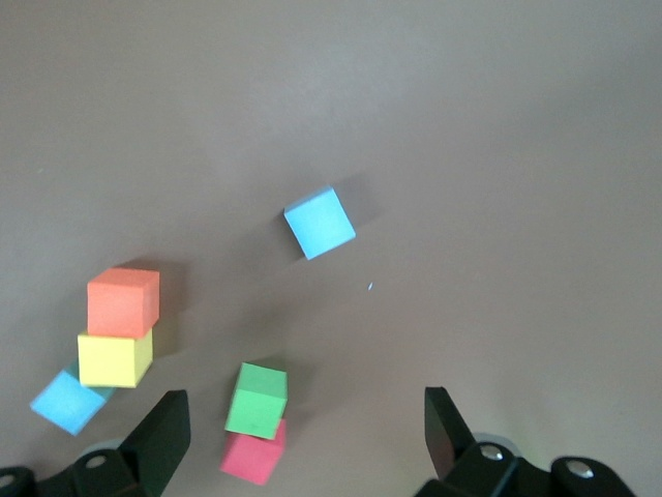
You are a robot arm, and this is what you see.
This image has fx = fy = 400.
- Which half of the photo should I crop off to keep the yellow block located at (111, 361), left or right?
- right
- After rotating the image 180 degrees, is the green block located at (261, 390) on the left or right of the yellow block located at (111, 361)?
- left
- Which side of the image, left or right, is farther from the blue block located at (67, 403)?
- right
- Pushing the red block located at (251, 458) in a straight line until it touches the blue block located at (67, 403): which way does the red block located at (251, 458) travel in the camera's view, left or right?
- left
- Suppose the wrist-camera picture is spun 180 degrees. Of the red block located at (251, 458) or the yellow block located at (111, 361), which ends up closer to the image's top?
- the red block
